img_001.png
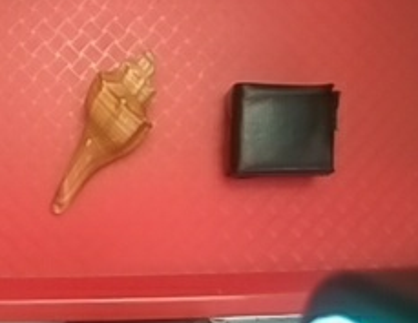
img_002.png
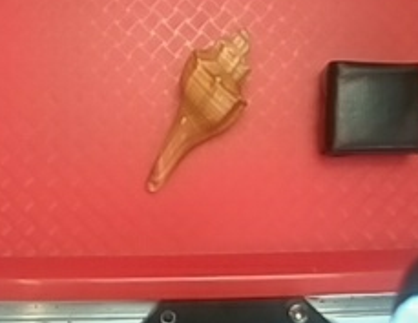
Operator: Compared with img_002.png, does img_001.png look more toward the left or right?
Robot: right
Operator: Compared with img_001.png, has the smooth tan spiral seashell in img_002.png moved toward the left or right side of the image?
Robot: right
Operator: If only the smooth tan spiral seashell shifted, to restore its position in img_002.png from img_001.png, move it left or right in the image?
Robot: right
